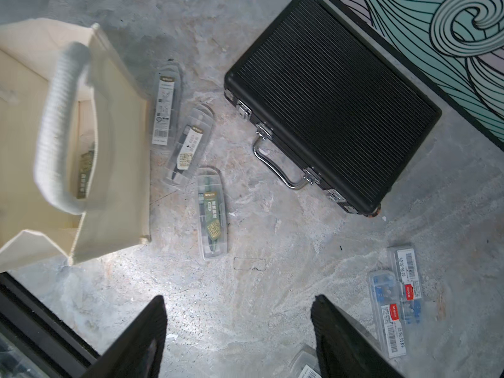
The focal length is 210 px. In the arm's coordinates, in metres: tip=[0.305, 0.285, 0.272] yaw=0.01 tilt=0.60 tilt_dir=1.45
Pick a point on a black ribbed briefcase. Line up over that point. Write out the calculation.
Black ribbed briefcase: pixel (333, 105)
Spot straight below the gripper: (220, 240)
Offset right in the image ≈ 0.177 m
Offset up in the image ≈ 0.206 m
Image right, in the arm's axes = (cos(yaw), sin(yaw)) = (cos(0.01), sin(0.01)) = (1.000, 0.010)
Image up, in the arm's axes = (-sin(yaw), cos(yaw)) = (-0.010, 1.000)
Move = offset right × image right + offset up × image up = 0.177 × (1.000, 0.010) + 0.206 × (-0.010, 1.000) = (0.175, 0.208) m
New position = tip + move = (0.305, 0.285) + (0.175, 0.208) = (0.480, 0.493) m
Distance to move = √(0.175² + 0.208²) = 0.272 m
Lined up to begin with (within 0.02 m)? 0.272 ≥ 0.02, so no
